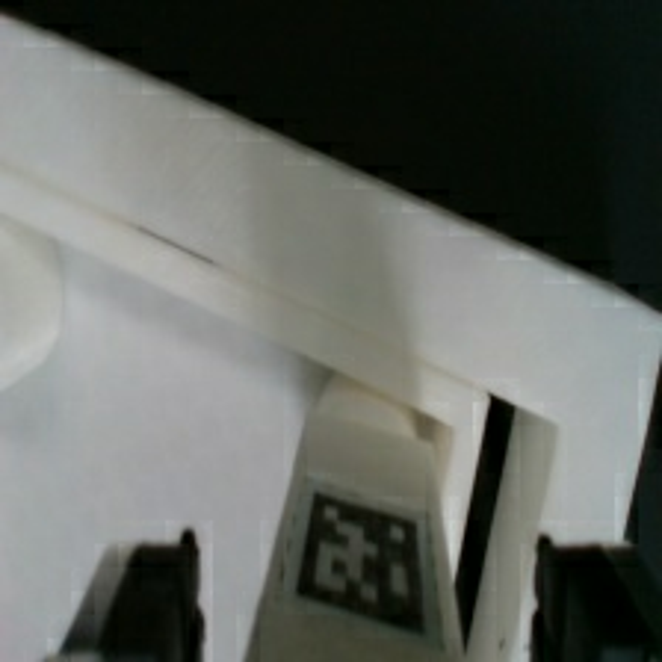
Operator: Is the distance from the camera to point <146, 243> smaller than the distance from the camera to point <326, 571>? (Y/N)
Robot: N.
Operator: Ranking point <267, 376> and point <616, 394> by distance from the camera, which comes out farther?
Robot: I'd go with point <267, 376>.
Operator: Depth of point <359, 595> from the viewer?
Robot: The camera is 74 millimetres from point <359, 595>.
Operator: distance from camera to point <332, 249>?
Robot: 111 millimetres, roughly.
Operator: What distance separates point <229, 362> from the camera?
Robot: Its depth is about 143 millimetres.
